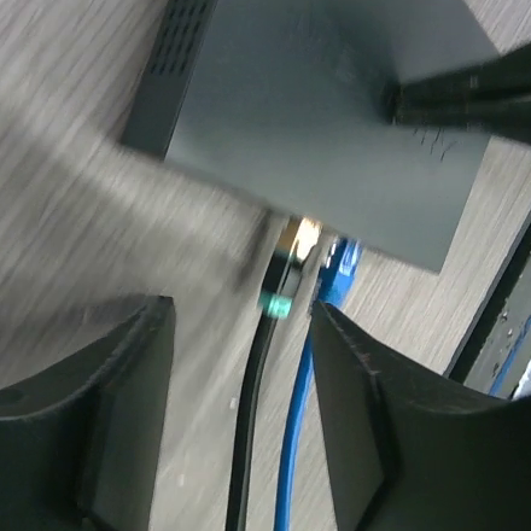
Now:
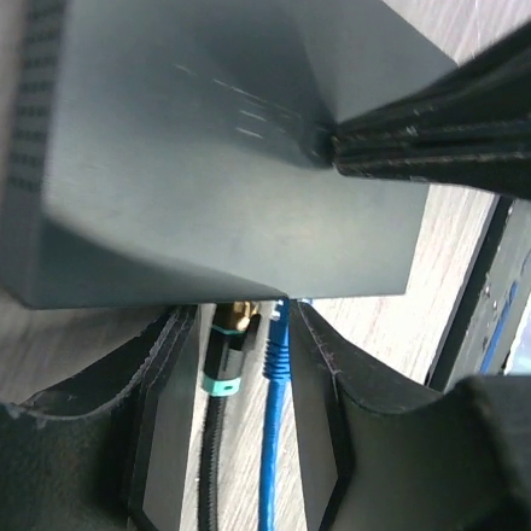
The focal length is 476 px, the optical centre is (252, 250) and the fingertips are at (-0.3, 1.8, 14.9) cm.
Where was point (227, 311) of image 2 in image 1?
[290, 235]
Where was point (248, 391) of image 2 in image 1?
[291, 327]
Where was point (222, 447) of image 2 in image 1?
[263, 375]
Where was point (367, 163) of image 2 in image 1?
[427, 111]
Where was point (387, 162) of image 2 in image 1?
[447, 110]
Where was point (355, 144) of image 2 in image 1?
[418, 95]
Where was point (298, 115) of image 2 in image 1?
[374, 69]
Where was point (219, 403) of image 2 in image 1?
[269, 326]
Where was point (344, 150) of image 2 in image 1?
[407, 101]
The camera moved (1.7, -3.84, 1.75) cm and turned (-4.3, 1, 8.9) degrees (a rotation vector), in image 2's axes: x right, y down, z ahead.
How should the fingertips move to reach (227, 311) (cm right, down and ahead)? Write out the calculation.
In image 1: (290, 235)
Lens distortion: small
Corrected for the turn = (290, 235) rotated by (4.3, -1, -8.9) degrees = (276, 194)
Disparity in y = 194 − 311 = -117 px
Pixels from centre = 194 − 250 = -56 px
Depth = (focal length × move down − pixels from centre × move ahead) / disparity = (476 × (-3.84) − (-56) × 1.75) / (-117) = (-1827.84 − (-98)) / (-117) = -1729.84 / (-117) = 14.8 cm
Right of the camera = (x − centre x) × depth / focal length = (227 − 252) × 14.8 / 476 = -0.8 cm
Down from the camera = (y − centre y) × depth / focal length = (311 − 250) × 14.8 / 476 = 1.9 cm
Offset = (right, down, depth) − fingertips = (-0.8, 1.9, 14.8) − (-0.3, 1.8, 14.9) = (-0.5, 0.1, -0.1) cm
Between the fingers? yes
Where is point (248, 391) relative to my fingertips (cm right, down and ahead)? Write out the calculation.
In image 1: (291, 327)
Lens distortion: small
Corrected for the turn = (291, 327) rotated by (4.3, -1, -8.9) degrees = (291, 285)
Disparity in y = 285 − 391 = -106 px
Pixels from centre = 285 − 250 = 35 px
Depth = (focal length × move down − pixels from centre × move ahead) / disparity = (476 × (-3.84) − 35 × 1.75) / (-106) = (-1827.84 − 61.25) / (-106) = -1889.09 / (-106) = 17.8 cm
Right of the camera = (x − centre x) × depth / focal length = (248 − 252) × 17.8 / 476 = -0.1 cm
Down from the camera = (y − centre y) × depth / focal length = (391 − 250) × 17.8 / 476 = 5.3 cm
Offset = (right, down, depth) − fingertips = (-0.1, 5.3, 17.8) − (-0.3, 1.8, 14.9) = (0.2, 3.5, 2.9) cm
Between the fingers? no
